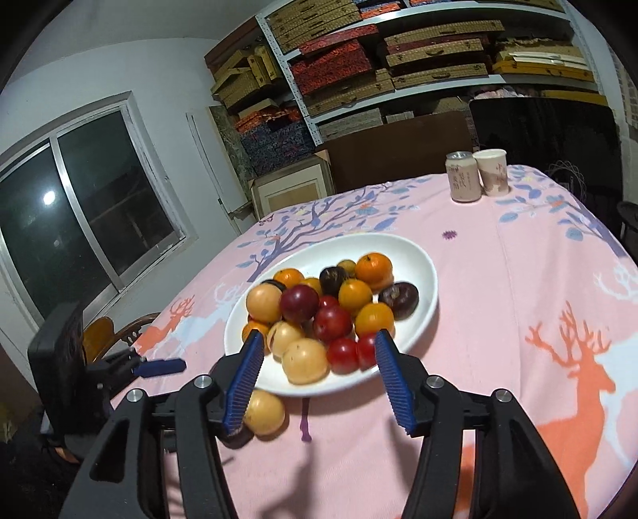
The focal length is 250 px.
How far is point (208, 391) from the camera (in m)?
0.069
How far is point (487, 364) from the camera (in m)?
0.158
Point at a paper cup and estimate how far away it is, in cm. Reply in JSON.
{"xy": [493, 165], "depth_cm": 34.0}
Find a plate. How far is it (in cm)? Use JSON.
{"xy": [413, 265], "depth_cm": 27.6}
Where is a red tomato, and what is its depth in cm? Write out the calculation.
Location: (342, 350)
Edge pixels: (327, 357), (357, 354)
Size in the image = √((357 - 327)² + (357 - 354)²) = 30 px
Real size ≈ 2.6 cm
Distance from the camera = focal length × real size / size in the image = 250 × 2.6 / 30 = 21.7 cm
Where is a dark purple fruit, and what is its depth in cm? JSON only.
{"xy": [399, 296], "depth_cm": 23.3}
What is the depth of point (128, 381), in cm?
16.9
